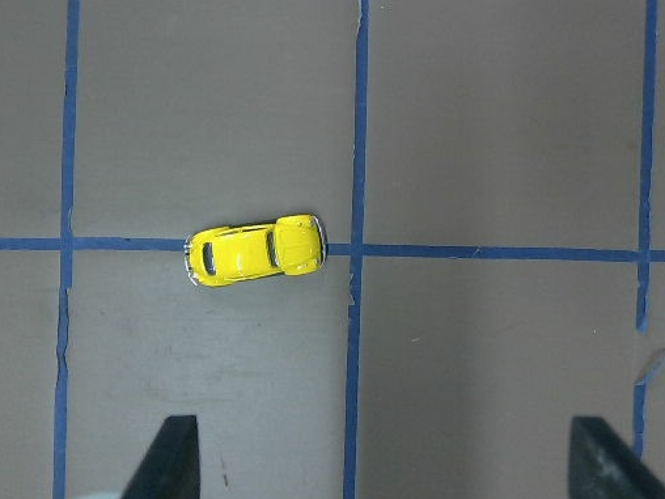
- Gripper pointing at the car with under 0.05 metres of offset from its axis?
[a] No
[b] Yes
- a
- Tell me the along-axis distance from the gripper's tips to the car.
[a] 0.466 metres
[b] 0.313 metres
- b
